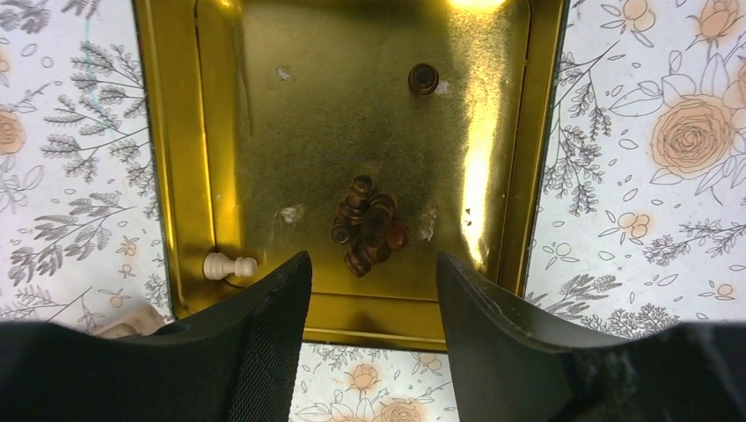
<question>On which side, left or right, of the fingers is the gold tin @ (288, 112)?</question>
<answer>I'd say left.</answer>
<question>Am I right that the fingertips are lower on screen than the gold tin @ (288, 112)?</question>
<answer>Yes.</answer>
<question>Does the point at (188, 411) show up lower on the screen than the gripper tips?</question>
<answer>Yes.</answer>
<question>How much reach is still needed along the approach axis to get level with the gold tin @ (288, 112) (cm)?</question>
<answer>That'd be 9.3 centimetres.</answer>
